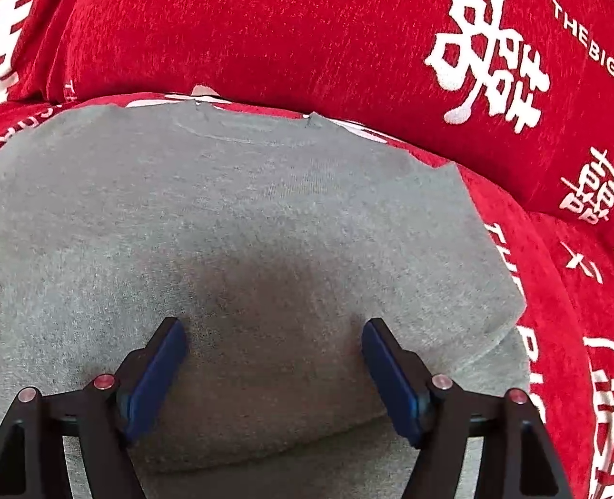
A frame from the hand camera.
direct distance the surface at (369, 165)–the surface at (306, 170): 0.06 meters
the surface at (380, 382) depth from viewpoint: 0.09 meters
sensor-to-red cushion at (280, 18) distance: 0.23 meters
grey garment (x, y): (232, 218)
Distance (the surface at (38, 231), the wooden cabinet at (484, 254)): wooden cabinet not found
